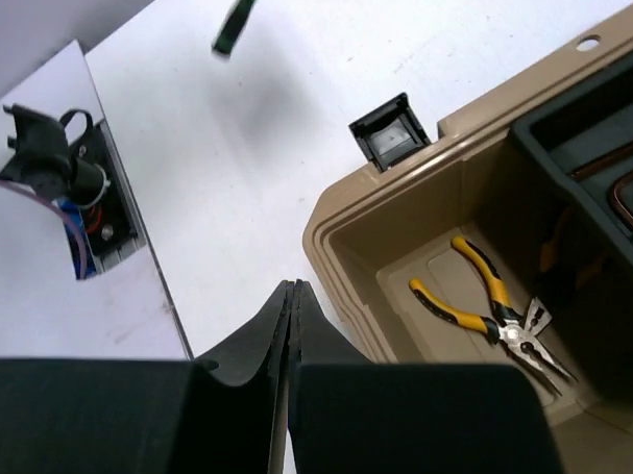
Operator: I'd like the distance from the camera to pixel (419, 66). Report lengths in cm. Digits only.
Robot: 48.6
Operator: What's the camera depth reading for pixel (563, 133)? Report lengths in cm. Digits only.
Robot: 28.2
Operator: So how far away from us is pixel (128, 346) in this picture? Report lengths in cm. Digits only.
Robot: 51.2
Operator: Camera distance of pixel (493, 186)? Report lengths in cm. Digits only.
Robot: 34.3
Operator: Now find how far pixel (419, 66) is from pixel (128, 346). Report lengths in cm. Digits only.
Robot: 49.8
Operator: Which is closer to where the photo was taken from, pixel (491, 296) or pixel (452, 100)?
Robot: pixel (491, 296)
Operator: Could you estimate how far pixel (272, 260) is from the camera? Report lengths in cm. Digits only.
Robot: 48.2
